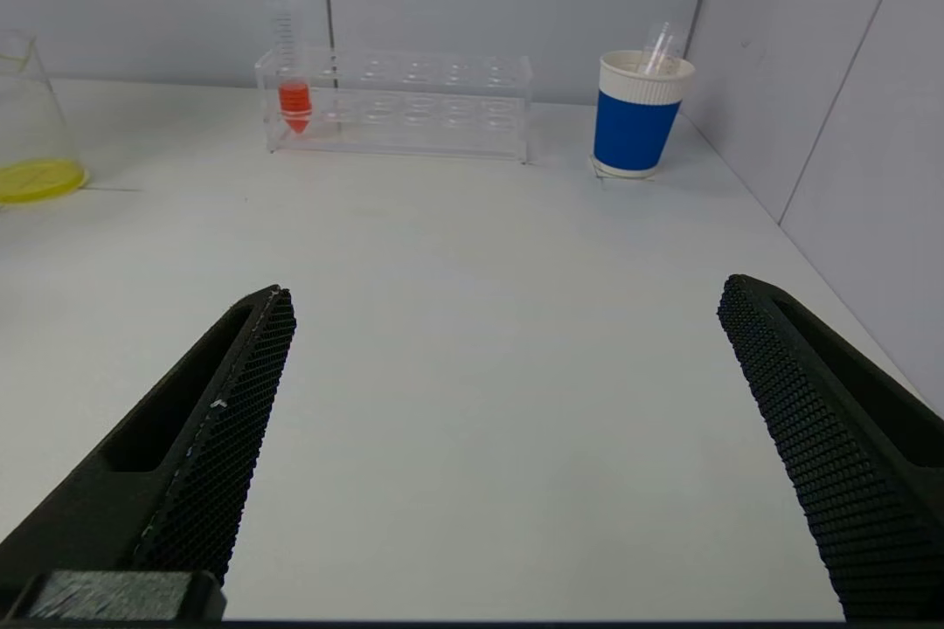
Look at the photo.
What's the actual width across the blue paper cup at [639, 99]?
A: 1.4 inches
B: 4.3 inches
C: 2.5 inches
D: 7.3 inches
C
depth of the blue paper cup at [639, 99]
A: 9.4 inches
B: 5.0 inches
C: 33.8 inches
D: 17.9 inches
D
